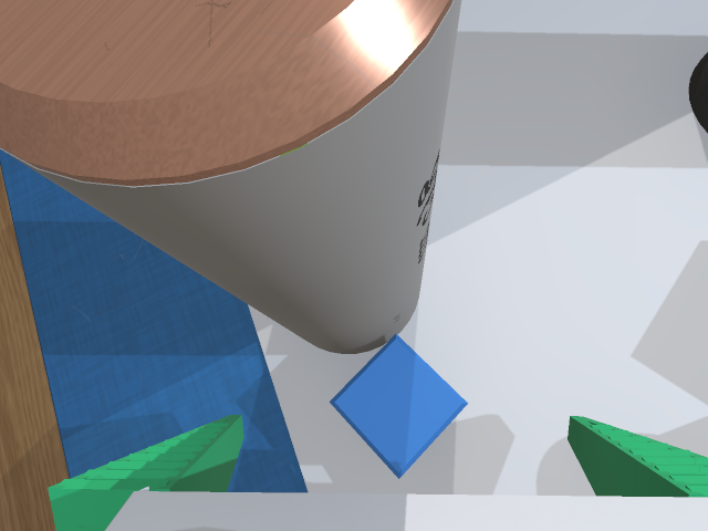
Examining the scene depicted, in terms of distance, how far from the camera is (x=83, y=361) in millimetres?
169

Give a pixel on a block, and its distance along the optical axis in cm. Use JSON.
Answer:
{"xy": [398, 405], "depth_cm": 12.2}

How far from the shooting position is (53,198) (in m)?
0.20

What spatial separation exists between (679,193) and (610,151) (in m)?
0.03

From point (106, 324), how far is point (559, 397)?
174 mm

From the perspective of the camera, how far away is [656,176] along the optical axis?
163 millimetres

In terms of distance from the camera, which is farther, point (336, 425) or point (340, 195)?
point (336, 425)

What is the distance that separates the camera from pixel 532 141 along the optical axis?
0.571 ft

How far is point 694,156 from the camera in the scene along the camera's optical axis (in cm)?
16.4

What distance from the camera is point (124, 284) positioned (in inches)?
6.98

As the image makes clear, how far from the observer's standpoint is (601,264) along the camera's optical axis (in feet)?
0.51

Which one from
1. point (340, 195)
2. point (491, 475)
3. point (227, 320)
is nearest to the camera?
point (340, 195)

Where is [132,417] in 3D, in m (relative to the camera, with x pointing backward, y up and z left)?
(-0.160, -0.057, 0.084)

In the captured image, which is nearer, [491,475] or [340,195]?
[340,195]

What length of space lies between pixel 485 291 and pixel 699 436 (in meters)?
0.08

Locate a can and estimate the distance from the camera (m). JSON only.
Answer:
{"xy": [247, 141], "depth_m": 0.032}

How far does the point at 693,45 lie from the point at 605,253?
10.4 cm

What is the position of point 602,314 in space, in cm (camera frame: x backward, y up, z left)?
(-15.0, -1.7, -8.8)

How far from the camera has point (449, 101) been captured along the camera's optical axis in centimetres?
18.4
